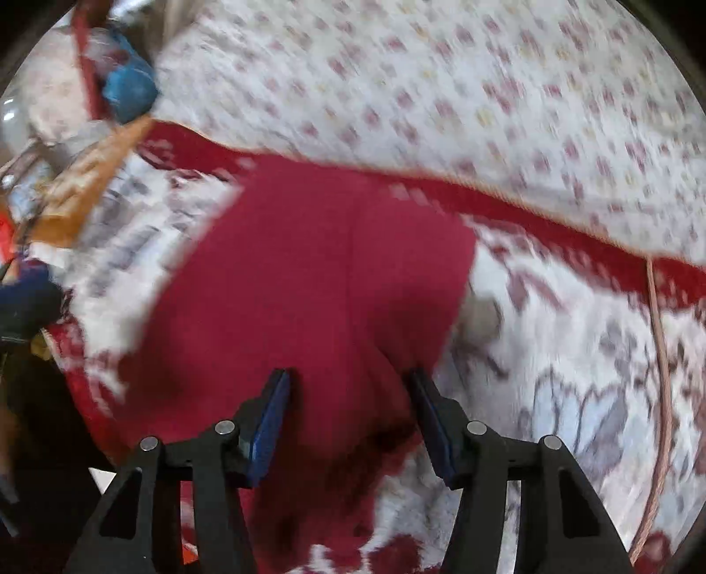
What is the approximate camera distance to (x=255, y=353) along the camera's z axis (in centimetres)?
12.7

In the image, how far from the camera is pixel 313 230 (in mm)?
159

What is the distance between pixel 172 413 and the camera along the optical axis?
11.8 centimetres

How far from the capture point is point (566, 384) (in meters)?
0.149

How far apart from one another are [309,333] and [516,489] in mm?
165

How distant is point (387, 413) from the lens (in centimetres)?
10.5

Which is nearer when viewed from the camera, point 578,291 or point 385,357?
point 385,357

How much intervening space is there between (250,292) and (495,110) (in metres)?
0.394

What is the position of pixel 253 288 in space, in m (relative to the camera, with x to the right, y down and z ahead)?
(-0.053, -0.009, 0.145)

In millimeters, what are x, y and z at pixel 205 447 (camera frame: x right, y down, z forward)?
(-42, 42, 63)

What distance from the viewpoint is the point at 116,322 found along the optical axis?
209 mm

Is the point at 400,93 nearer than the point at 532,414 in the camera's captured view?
No

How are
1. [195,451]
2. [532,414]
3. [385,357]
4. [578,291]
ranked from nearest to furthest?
1. [195,451]
2. [385,357]
3. [532,414]
4. [578,291]

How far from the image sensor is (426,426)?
0.087m

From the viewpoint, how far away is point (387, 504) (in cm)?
12.5

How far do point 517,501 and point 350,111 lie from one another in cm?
50.1

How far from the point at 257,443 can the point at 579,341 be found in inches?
9.96
